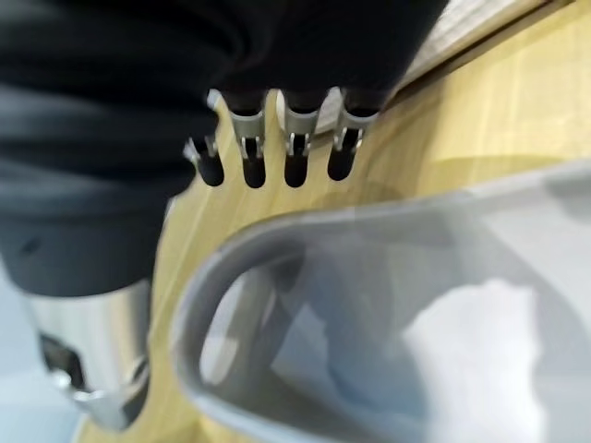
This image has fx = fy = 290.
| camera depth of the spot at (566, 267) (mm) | 116 |
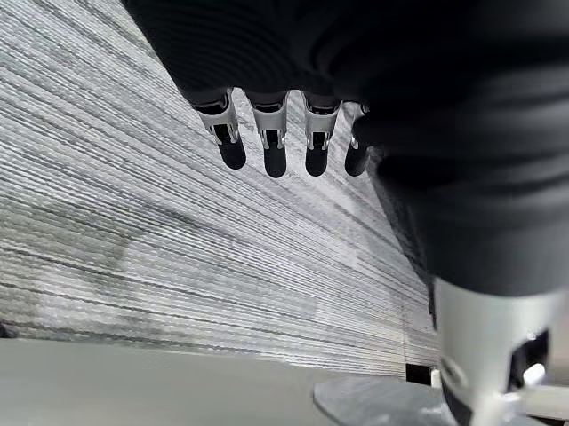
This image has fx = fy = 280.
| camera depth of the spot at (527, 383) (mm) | 66 |
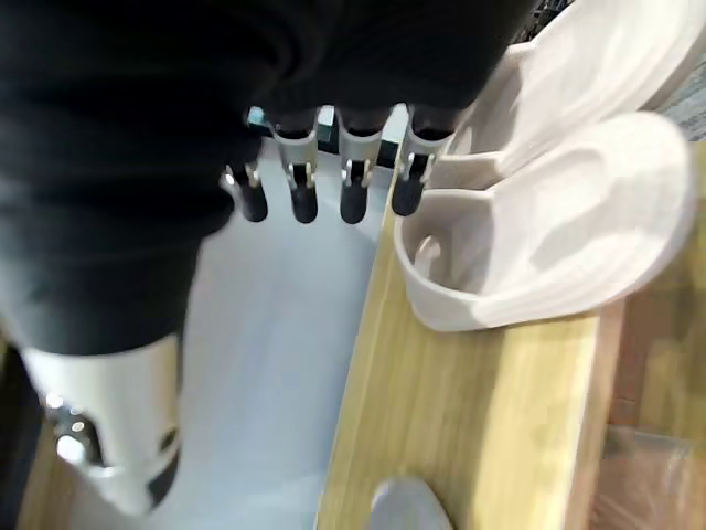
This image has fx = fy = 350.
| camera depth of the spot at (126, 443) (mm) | 72 |
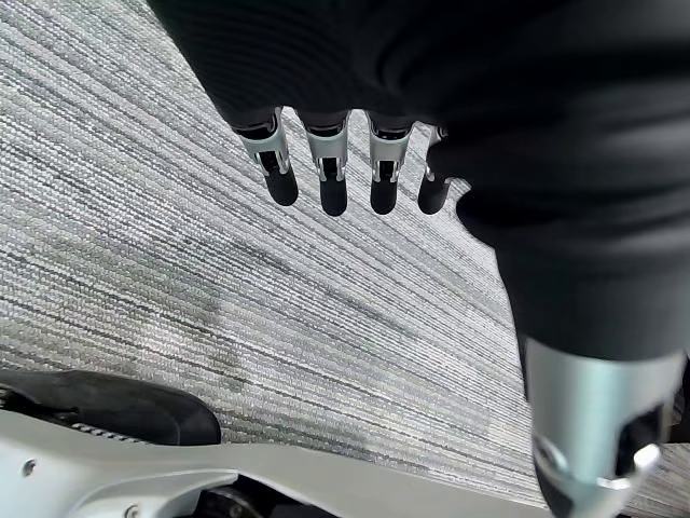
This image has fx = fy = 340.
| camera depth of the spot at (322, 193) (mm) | 184 |
